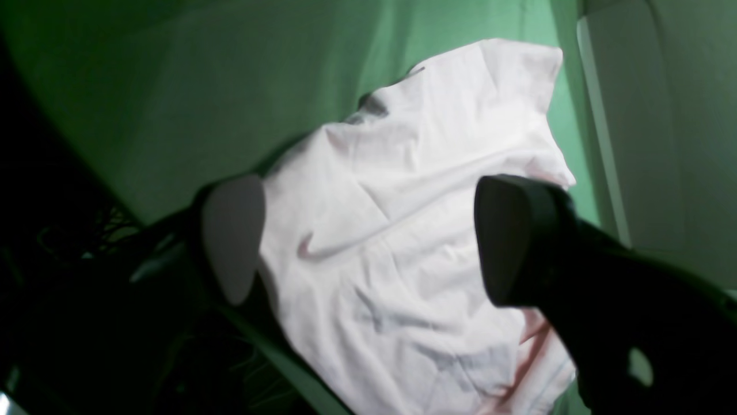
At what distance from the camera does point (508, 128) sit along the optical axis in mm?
422

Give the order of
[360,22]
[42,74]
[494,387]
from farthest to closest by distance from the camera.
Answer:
[494,387] → [360,22] → [42,74]

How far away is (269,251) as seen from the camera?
0.241 m

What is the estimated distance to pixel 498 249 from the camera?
8.1 centimetres

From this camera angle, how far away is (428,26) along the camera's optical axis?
13.76 inches

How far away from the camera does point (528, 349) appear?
45.8cm

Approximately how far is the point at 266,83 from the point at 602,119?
703mm

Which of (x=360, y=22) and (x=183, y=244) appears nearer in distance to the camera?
(x=183, y=244)

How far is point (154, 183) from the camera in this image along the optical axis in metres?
0.201

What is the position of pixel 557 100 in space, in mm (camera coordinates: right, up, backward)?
(311, 189, -530)

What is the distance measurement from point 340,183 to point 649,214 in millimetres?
780

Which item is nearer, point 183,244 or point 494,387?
point 183,244

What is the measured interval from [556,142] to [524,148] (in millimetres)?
128

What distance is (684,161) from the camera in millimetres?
609

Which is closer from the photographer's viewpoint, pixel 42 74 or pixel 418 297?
pixel 42 74

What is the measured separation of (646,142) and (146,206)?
841 millimetres

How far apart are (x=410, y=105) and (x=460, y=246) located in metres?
0.170

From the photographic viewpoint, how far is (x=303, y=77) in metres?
0.262

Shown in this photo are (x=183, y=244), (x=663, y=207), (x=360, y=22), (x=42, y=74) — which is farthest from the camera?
(x=663, y=207)

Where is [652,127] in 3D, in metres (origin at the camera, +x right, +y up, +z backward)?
(0.555, 0.167, -0.617)

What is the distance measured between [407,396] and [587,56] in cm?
69.3

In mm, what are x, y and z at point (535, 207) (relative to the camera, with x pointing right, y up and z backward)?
(35, 1, -67)

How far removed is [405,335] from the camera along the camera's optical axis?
0.317 metres
